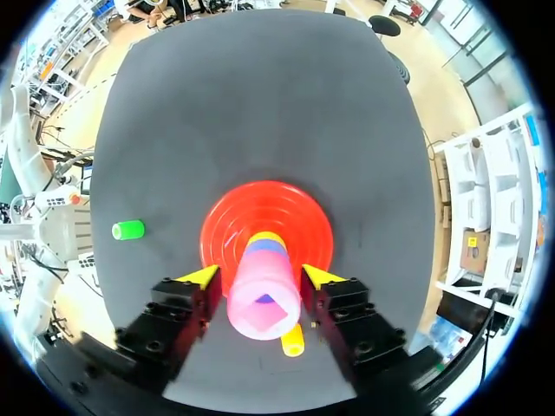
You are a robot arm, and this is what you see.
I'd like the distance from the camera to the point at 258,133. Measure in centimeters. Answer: around 24.5 centimeters
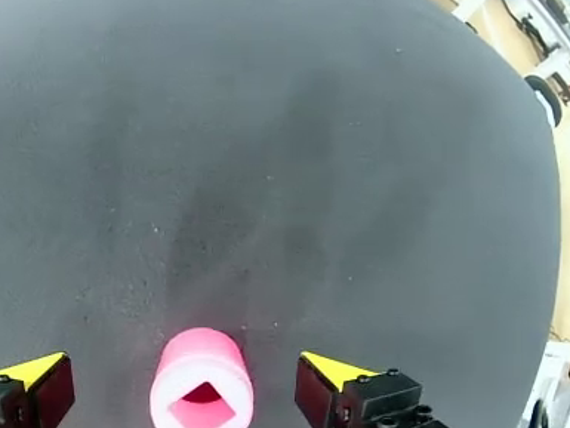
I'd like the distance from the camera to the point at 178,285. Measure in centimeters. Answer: around 13.5 centimeters
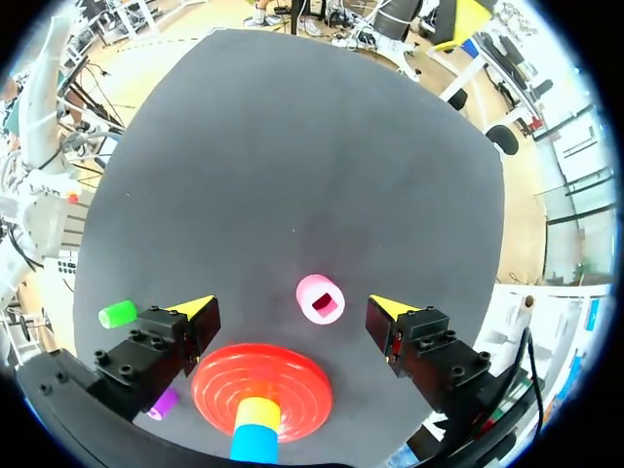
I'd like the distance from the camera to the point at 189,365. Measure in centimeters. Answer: around 6.7 centimeters
